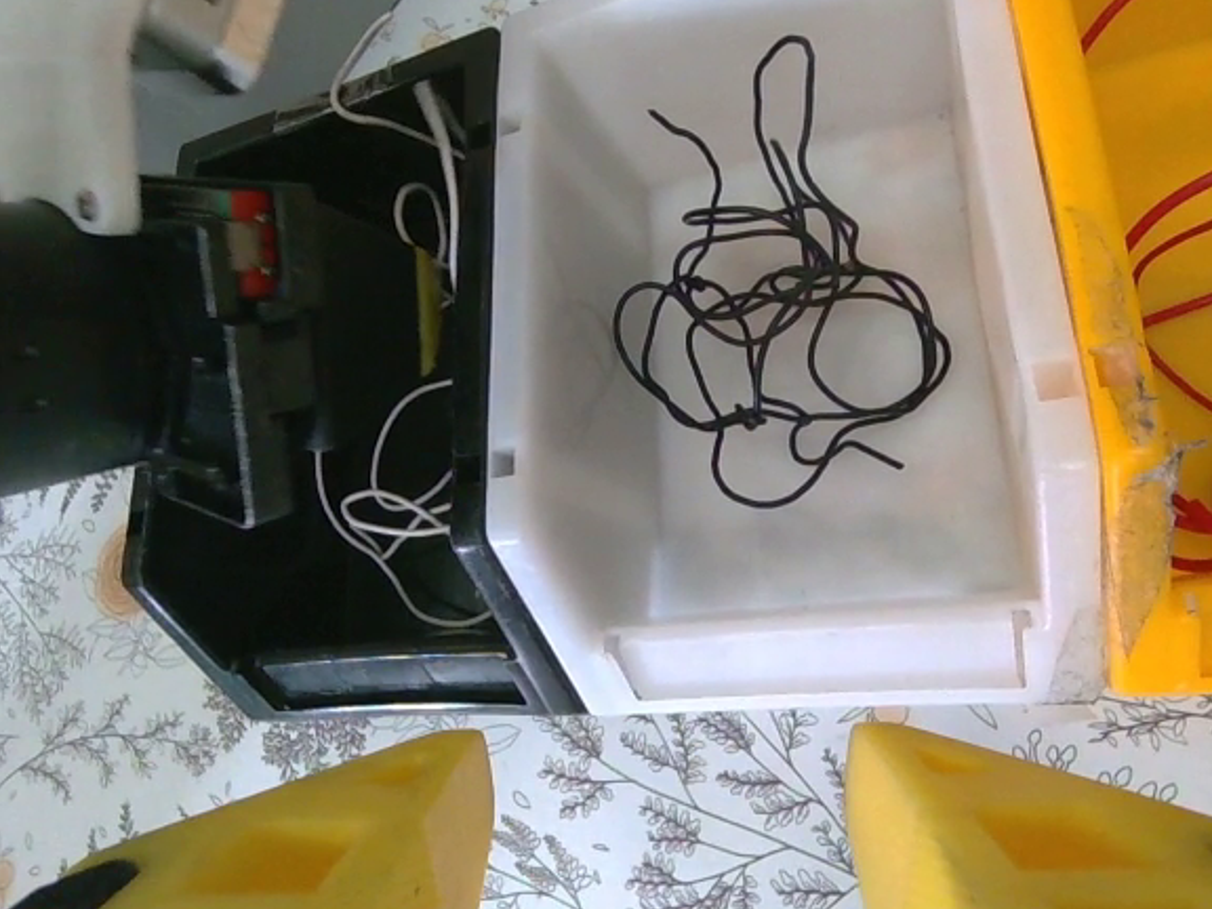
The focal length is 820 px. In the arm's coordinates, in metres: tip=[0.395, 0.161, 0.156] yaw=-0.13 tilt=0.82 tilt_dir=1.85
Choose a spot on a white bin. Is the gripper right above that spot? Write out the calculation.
White bin: pixel (939, 579)
Going straight down, the gripper lands at: (868, 726)
Offset right in the picture ≈ 0.022 m
Offset up in the picture ≈ 0.036 m
Picture right, in the arm's axes = (cos(yaw), sin(yaw)) = (cos(-0.13), sin(-0.13)) = (0.992, -0.130)
Picture up, in the arm's axes = (-sin(yaw), cos(yaw)) = (0.130, 0.992)
Move = offset right × picture right + offset up × picture up = 0.022 × (0.992, -0.130) + 0.036 × (0.130, 0.992) = (0.027, 0.033) m
New position = tip + move = (0.395, 0.161) + (0.027, 0.033) = (0.422, 0.194) m
Length of the move = √(0.027² + 0.033²) = 0.043 m
Lined up (within 0.02 m)? 0.043 ≥ 0.02, so no
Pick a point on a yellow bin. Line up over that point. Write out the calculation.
Yellow bin: pixel (1202, 78)
Going straight down, the gripper lands at: (868, 726)
Offset right in the picture ≈ 0.105 m
Offset up in the picture ≈ 0.164 m
Picture right, in the arm's axes = (cos(yaw), sin(yaw)) = (cos(-0.13), sin(-0.13)) = (0.992, -0.130)
Picture up, in the arm's axes = (-sin(yaw), cos(yaw)) = (0.130, 0.992)
Move = offset right × picture right + offset up × picture up = 0.105 × (0.992, -0.130) + 0.164 × (0.130, 0.992) = (0.125, 0.149) m
New position = tip + move = (0.395, 0.161) + (0.125, 0.149) = (0.520, 0.310) m
Length of the move = √(0.125² + 0.149²) = 0.194 m
Lined up before the move (within 0.02 m)? 0.194 ≥ 0.02, so no
